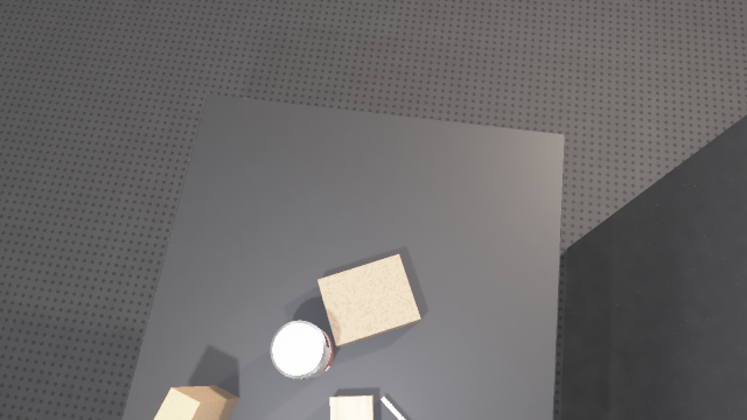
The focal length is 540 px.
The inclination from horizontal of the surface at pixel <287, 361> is 0 deg.
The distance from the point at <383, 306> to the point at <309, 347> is 13 centimeters.
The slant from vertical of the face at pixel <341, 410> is 90 deg.
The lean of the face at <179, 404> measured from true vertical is 90 deg.
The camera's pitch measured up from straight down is 17 deg.
